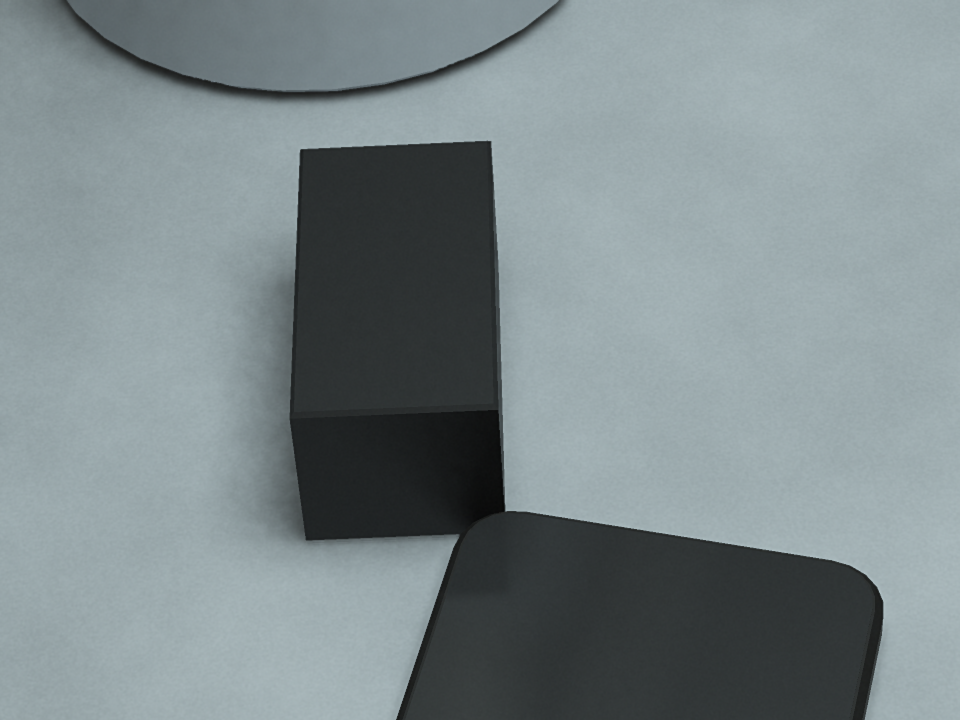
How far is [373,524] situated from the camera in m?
0.551

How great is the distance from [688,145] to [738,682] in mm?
146

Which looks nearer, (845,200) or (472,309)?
(472,309)

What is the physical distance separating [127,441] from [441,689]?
91mm

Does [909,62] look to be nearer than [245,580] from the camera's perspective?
No

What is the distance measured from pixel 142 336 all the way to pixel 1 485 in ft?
0.146

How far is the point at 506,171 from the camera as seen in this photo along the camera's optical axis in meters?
0.622

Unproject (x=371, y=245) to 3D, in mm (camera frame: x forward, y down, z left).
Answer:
(559, -21, 20)

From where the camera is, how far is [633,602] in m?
0.531

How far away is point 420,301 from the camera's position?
1.799 feet

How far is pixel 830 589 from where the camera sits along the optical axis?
531mm

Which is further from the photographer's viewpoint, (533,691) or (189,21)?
(189,21)

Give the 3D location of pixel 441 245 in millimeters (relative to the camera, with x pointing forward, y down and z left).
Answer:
(558, -21, 7)

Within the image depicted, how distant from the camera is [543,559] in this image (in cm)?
53.9

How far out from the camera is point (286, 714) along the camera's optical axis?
52.8cm

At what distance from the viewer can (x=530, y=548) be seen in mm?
541

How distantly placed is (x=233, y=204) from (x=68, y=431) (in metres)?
0.068
